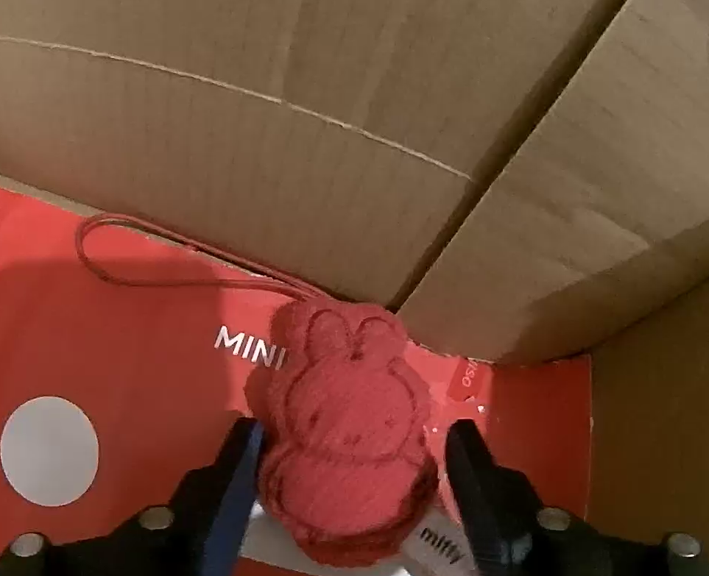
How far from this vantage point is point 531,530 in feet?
0.232

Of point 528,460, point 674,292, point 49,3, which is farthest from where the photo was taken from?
point 528,460

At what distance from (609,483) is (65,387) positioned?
150mm

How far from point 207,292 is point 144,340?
23 millimetres

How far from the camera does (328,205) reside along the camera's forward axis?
0.105 meters

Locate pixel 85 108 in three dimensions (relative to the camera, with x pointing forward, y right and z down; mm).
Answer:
(92, -66, -46)

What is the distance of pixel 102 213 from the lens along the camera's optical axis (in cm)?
12.5

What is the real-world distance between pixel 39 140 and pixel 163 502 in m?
0.106

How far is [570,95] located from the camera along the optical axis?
0.067m

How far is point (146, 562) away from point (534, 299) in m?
0.106

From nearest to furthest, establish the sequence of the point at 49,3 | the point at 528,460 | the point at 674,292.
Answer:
the point at 49,3
the point at 674,292
the point at 528,460

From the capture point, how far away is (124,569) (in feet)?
0.191

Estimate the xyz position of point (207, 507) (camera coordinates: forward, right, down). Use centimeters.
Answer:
(7.6, -2.8, 4.1)

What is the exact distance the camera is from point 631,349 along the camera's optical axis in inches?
4.58

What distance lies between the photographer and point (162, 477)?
0.099m

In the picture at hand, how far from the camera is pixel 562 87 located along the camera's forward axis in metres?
0.067

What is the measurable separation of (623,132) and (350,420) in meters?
0.078

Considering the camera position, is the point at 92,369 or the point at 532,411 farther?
the point at 532,411

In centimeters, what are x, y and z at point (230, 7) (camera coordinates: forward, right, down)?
(6.8, -2.2, -5.0)

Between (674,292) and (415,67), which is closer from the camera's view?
(415,67)

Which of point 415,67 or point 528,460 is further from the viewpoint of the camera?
point 528,460

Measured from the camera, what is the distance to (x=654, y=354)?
4.22 inches

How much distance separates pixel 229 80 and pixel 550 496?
13.4 centimetres
